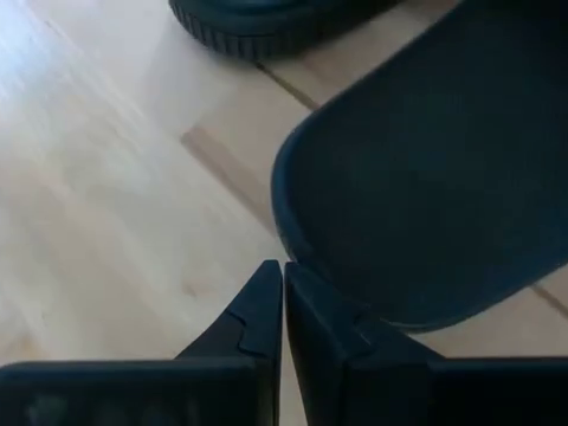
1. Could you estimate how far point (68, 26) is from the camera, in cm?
16.8
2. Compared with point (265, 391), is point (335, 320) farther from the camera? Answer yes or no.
Yes.
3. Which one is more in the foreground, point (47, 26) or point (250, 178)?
point (250, 178)
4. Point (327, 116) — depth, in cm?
13.6
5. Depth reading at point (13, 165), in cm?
15.2
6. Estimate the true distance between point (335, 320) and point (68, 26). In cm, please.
17.9
